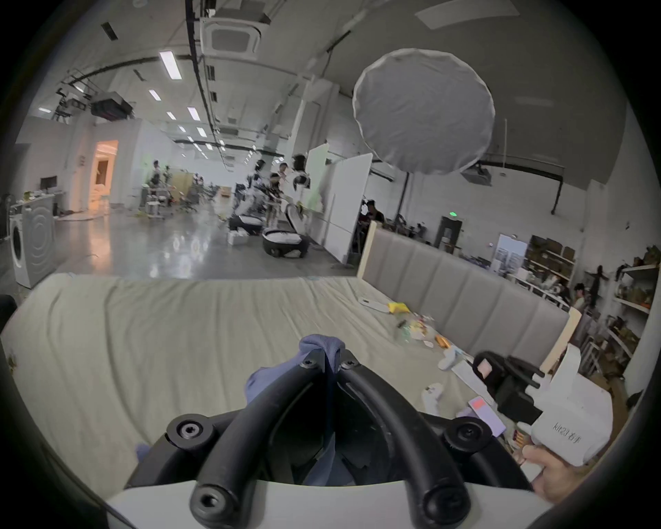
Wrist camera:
For the log: distance between point (248, 247) and point (234, 172), in centimeters? The 3D distance between point (248, 247) and point (234, 172) comes to 464 cm.
Find the depth of point (353, 164). (Unit: centimeters) The image puts point (353, 164) at a depth of 299 cm.
So how far is point (202, 341) from point (296, 227), in centimeters? Point (202, 341) and point (296, 227) are 267 cm apart.
Are the camera and point (248, 247) more than 500 cm apart? Reply YES or NO. NO
Which sits further from the lens, point (296, 227) or point (202, 341)? Ranking point (202, 341) and point (296, 227) by depth, the farther comes out as point (296, 227).
Point (187, 216) and point (234, 172): how much farther off is the second one, in centimeters? The camera's distance to point (234, 172) is greater than its distance to point (187, 216) by 170 cm.
Range to point (219, 407), in centimeters? Relative to the camera, point (219, 407) sits at a depth of 29 cm.
